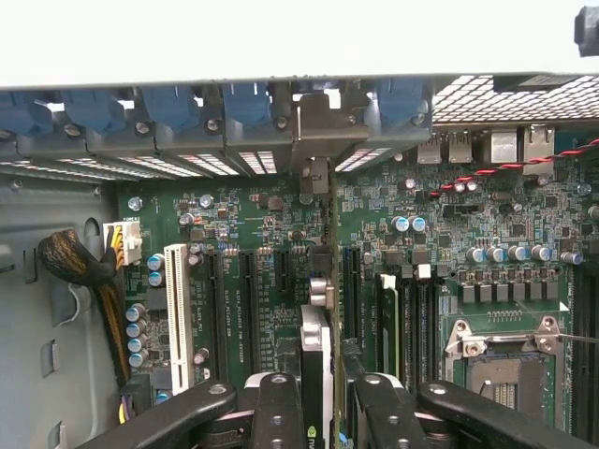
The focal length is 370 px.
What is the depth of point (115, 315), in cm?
20.7
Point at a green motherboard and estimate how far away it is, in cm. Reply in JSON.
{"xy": [242, 234], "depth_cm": 21.9}
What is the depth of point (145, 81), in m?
0.07
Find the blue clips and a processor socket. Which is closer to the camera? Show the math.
Blue clips: pixel (249, 102), depth ≈ 9.5 cm
Processor socket: pixel (505, 366), depth ≈ 22.6 cm
Depths: 9.5 < 22.6
Closer to the camera: blue clips
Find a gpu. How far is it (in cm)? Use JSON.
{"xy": [316, 348], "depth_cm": 13.6}
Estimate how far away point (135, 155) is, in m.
0.12
